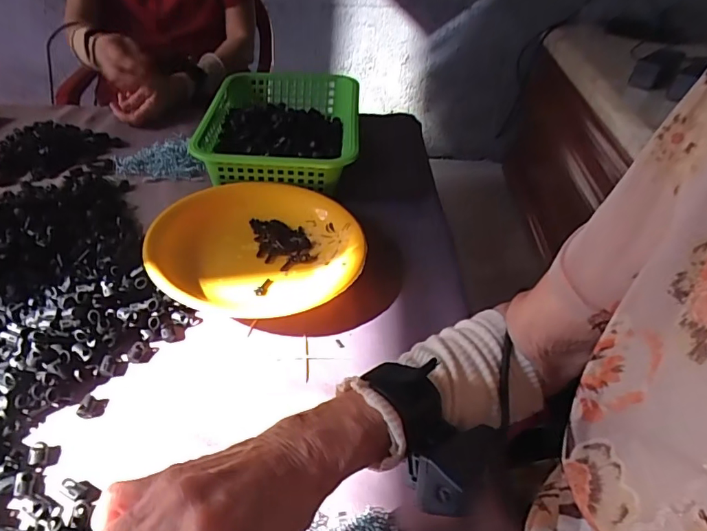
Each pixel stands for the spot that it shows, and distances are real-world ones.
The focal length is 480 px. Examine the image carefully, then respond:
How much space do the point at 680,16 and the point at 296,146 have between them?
1201mm

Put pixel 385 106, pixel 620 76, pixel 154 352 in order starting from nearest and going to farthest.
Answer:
pixel 154 352 → pixel 620 76 → pixel 385 106

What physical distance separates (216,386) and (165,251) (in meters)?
0.167

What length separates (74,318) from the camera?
42.8 centimetres

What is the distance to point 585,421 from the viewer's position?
285mm

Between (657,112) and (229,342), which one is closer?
(229,342)

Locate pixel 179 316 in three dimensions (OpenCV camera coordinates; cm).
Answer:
(-18.3, 5.3, 47.8)

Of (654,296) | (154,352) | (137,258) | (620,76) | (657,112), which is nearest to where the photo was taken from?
(654,296)

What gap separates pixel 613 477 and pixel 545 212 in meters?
1.505

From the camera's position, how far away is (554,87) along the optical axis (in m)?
1.563

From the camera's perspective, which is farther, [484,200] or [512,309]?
[484,200]

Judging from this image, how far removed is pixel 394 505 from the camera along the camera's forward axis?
0.368 meters

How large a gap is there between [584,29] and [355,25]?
0.655 meters

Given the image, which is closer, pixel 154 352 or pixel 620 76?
pixel 154 352

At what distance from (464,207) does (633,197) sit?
143.0cm

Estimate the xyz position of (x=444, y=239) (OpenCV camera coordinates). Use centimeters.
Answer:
(10.5, -3.0, 61.1)

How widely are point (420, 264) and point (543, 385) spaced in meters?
0.236

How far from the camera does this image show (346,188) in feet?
2.162

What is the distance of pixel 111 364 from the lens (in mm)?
425

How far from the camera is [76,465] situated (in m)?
0.358

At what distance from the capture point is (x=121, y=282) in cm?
47.5

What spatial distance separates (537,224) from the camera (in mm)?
1641

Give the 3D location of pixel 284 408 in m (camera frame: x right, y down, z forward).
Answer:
(-0.065, 0.131, 0.430)
